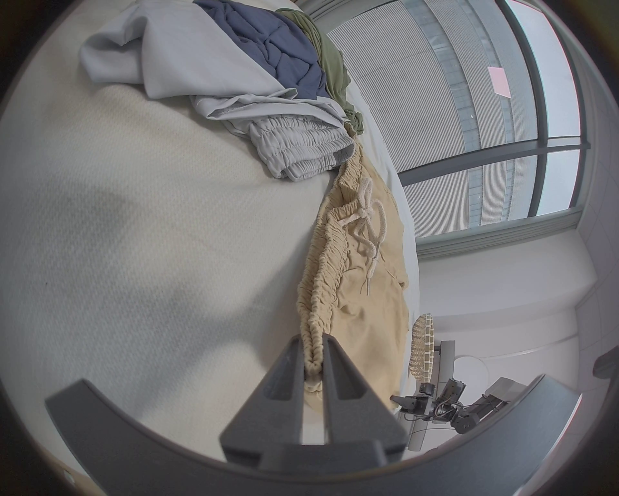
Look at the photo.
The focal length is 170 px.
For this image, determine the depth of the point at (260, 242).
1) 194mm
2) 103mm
2)
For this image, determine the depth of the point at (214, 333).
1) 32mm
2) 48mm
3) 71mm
3)
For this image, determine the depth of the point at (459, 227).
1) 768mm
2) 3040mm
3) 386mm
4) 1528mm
4)
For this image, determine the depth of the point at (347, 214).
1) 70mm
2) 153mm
2)
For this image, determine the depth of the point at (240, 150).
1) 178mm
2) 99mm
2)
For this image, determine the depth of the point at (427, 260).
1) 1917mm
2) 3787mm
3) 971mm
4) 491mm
1)
